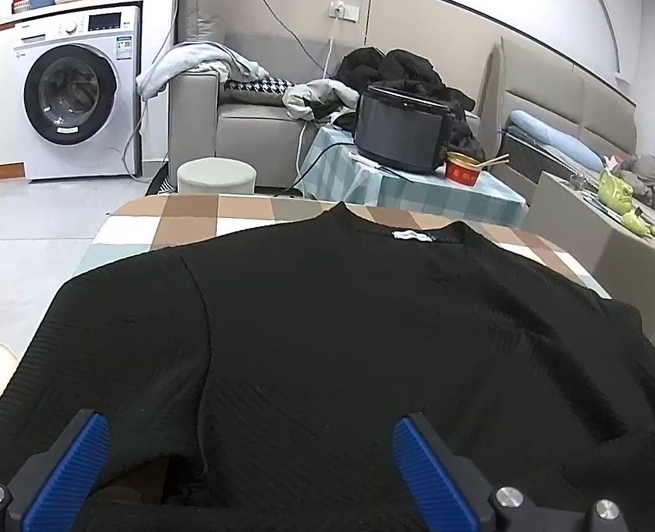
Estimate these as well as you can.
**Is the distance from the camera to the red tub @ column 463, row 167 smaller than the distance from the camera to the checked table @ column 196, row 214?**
Nope.

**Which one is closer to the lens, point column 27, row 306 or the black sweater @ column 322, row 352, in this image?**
Closer: the black sweater @ column 322, row 352

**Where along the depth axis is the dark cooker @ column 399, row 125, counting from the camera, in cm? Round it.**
Looks like 109 centimeters.

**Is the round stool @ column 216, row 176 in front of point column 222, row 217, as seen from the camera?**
Nope.

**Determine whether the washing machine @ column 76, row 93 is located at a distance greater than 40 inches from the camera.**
Yep.

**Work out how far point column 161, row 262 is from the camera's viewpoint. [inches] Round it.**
It's roughly 12 inches from the lens.

